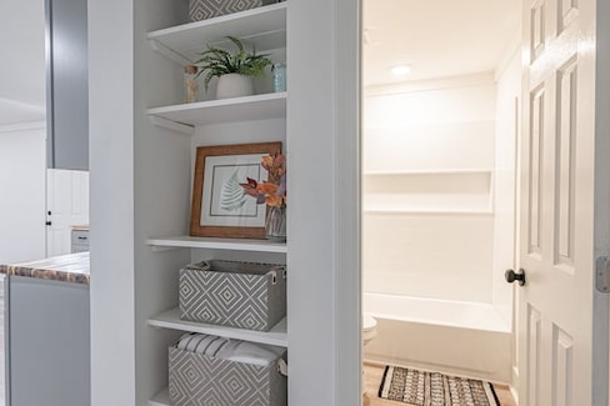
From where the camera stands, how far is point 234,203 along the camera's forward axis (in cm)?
148

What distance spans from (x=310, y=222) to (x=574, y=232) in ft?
2.50

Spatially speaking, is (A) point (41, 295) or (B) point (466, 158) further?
(B) point (466, 158)

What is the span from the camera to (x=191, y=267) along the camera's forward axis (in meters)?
1.43

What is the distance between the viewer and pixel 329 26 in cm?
112

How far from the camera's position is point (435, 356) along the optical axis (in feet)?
8.94

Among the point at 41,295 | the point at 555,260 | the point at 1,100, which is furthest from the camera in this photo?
the point at 1,100

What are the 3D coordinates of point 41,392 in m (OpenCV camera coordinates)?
(-1.16, 0.84, 1.52)

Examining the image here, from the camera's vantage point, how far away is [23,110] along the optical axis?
4556 millimetres

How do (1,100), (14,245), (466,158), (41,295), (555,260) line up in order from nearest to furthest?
(555,260) → (41,295) → (466,158) → (1,100) → (14,245)

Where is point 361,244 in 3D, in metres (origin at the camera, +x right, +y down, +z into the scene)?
(0.17, 0.13, 1.15)

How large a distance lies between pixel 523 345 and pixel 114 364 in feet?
5.45

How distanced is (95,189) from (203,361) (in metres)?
0.77

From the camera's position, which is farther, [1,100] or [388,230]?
[1,100]

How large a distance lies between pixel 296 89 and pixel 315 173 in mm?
266

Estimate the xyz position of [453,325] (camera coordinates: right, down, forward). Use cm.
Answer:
(102, 86, 269)

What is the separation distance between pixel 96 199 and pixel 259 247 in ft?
2.27

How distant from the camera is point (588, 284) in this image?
1.05 meters

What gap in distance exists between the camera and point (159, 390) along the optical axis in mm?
1458

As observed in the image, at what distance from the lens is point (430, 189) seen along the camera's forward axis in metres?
3.44

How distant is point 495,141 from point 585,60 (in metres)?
2.30

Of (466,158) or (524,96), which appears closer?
(524,96)

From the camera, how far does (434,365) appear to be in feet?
8.97
